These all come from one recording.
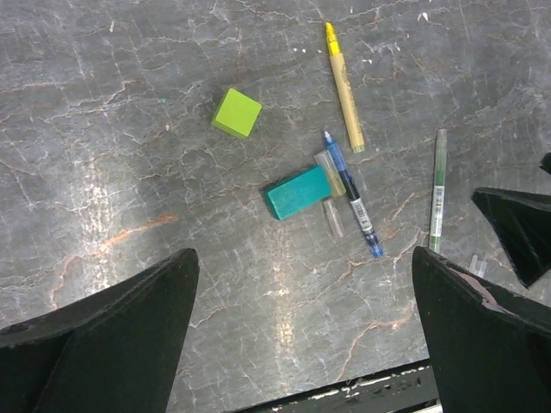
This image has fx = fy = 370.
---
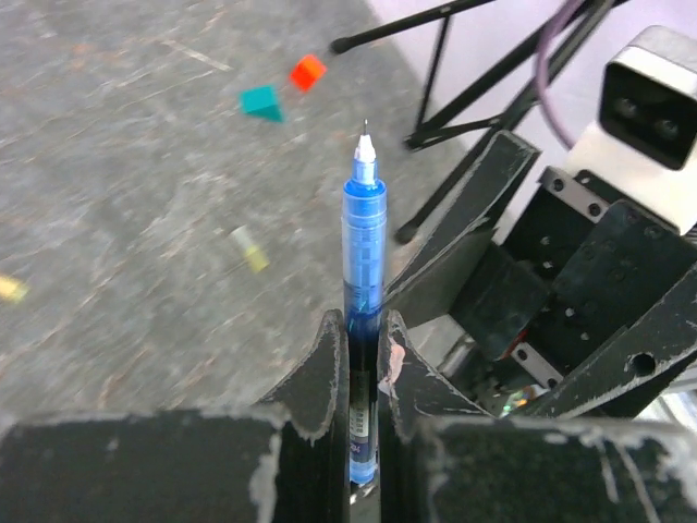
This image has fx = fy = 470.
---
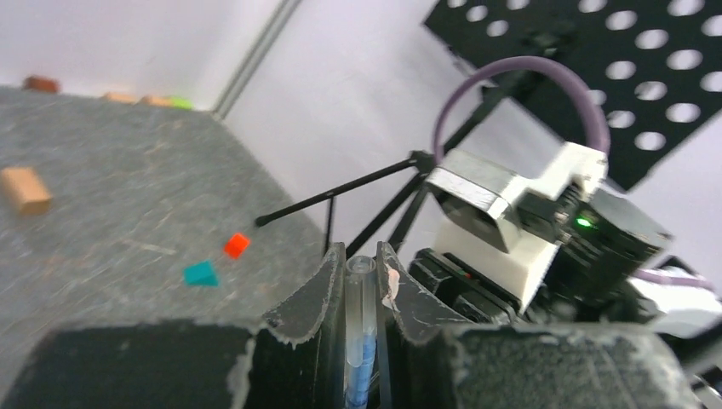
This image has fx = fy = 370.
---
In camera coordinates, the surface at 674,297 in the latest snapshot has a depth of 32.2 centimeters.
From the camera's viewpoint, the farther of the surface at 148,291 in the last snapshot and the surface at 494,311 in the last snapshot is the surface at 148,291 in the last snapshot.
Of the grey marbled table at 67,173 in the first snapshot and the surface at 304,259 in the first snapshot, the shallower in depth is the grey marbled table at 67,173 in the first snapshot.
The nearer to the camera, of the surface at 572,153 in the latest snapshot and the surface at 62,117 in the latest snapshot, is the surface at 572,153 in the latest snapshot.
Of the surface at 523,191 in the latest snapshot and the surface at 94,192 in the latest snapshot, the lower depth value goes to the surface at 523,191 in the latest snapshot.
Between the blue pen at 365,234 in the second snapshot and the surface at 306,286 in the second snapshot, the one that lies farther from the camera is the surface at 306,286 in the second snapshot.
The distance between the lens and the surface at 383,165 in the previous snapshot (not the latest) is 56.8 centimeters.
